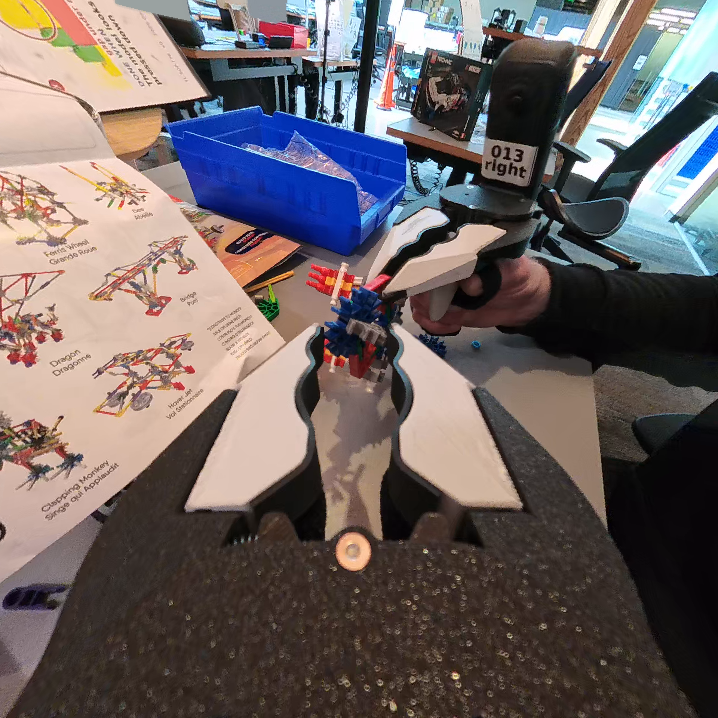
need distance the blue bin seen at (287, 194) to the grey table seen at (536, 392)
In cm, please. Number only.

38.5

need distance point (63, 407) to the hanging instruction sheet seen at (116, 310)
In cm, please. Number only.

4.7

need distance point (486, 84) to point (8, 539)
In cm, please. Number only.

179.6

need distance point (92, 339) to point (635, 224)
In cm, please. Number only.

416.8

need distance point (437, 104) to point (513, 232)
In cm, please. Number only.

171.8

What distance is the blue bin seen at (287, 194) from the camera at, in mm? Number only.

398

